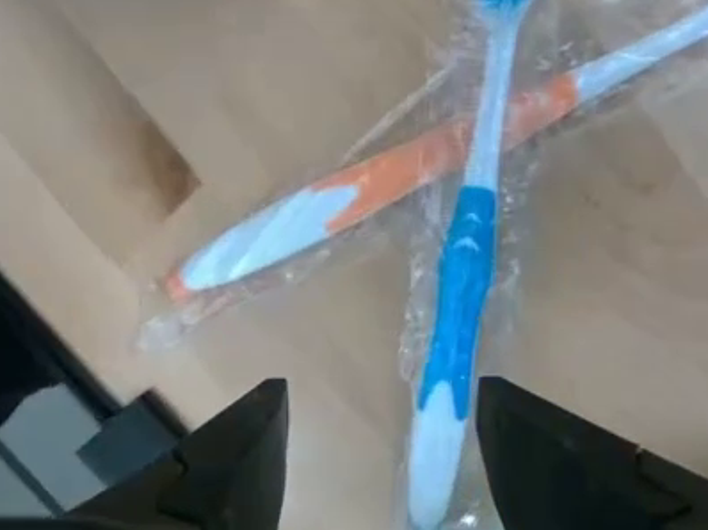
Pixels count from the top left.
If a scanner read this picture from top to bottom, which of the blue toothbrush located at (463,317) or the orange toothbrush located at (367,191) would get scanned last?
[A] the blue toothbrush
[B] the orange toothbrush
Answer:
A
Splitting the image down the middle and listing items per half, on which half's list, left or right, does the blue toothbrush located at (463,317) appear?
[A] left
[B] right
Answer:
B
